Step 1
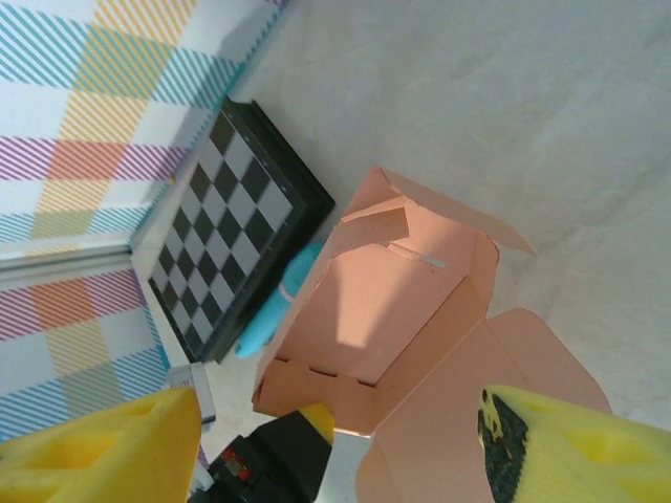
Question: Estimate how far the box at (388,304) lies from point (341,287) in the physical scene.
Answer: 3.8 cm

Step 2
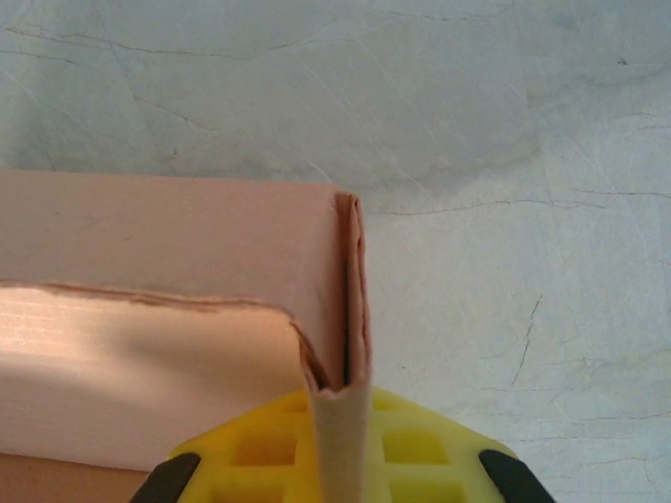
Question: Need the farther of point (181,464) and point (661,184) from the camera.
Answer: point (661,184)

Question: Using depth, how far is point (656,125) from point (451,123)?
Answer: 10.6 cm

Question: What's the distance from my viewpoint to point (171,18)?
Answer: 13.7 cm

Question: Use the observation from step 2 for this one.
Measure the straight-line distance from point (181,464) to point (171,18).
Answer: 13.8 cm

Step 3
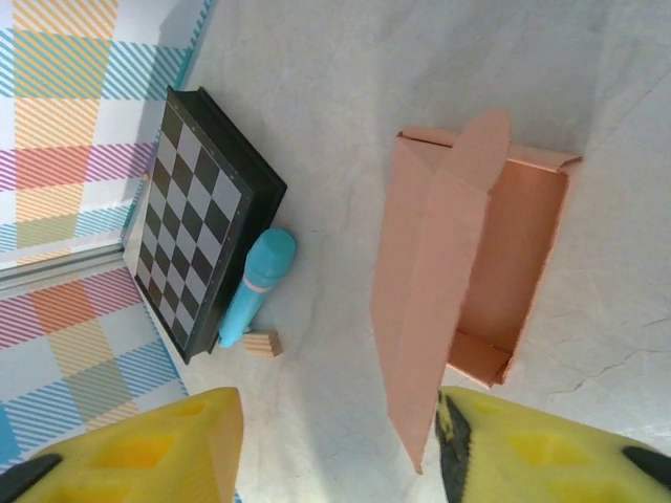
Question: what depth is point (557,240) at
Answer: 25.8 cm

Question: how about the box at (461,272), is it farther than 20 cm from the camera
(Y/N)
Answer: N

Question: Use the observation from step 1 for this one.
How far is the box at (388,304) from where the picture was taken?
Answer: 29.9 cm

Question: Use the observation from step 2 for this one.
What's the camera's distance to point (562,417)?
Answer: 20.8 cm

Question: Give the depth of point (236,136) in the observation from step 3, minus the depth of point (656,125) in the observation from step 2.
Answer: 25.6 cm

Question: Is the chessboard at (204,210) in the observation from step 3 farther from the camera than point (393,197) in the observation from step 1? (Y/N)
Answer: Y

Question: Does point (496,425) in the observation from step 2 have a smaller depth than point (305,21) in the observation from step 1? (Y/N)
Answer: Y

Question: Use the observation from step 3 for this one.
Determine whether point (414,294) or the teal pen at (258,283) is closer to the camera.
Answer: point (414,294)

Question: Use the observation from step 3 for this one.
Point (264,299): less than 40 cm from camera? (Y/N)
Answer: N

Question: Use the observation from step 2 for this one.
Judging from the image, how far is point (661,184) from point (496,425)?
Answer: 14.2 cm

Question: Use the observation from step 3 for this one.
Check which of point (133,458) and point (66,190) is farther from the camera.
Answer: point (66,190)

